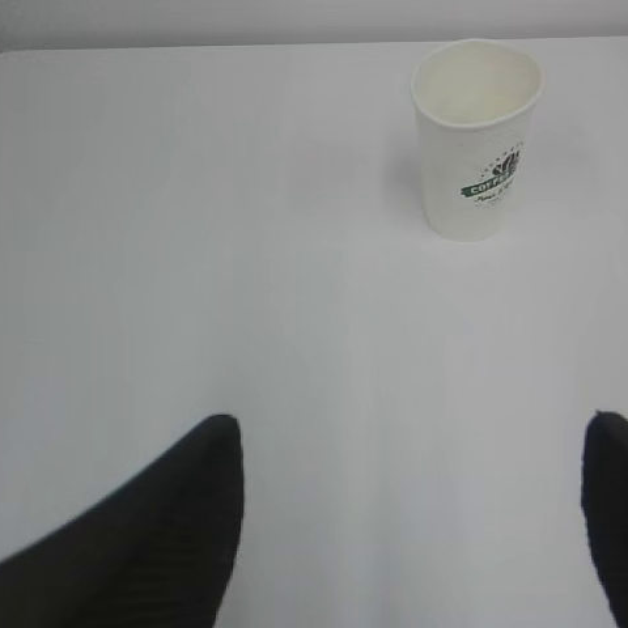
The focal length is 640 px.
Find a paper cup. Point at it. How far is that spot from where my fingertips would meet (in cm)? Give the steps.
Where the fingertips would meet: at (412, 462), depth ≈ 12.0 cm
Paper cup: at (476, 85), depth ≈ 44.5 cm
Forward = object depth − fingertip depth = 44.5 − 12.0 = 32.5 cm
Right of the fingertips ≈ 5.0 cm
Down from the fingertips ≈ -17.5 cm
Straight-line distance = √(forward² + right² + down²) = √(32.5² + 5.0² + (-17.5)²) = 37.2 cm
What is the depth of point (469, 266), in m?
0.457
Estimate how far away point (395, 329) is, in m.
0.423
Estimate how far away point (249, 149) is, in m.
0.535
